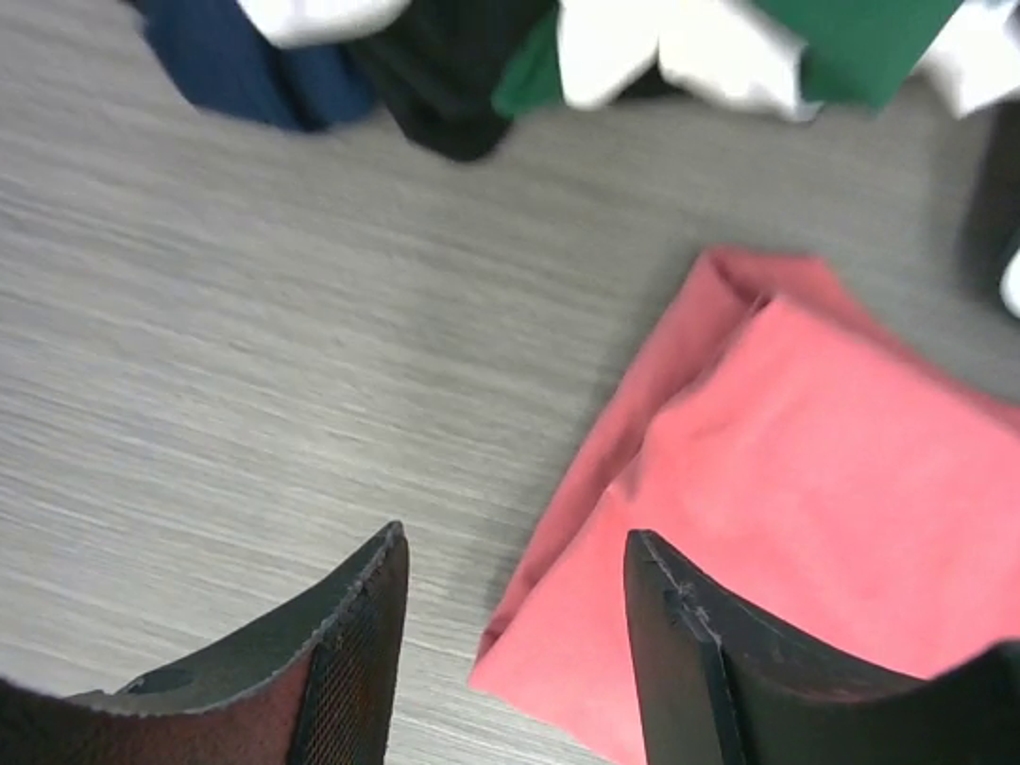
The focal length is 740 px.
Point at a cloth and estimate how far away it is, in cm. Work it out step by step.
Pixel: (220, 61)
Opposite edges: (144, 34), (372, 95)
Apparent span = sqrt((372 - 144)**2 + (95 - 34)**2) = 236 px
Physical span ~ 7.3 cm
Depth = focal length * physical span / apparent span = 740 * 7.3 / 236 = 22.9 cm
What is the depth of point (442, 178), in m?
0.291
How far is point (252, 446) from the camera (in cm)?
31.1
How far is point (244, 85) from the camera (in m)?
0.245
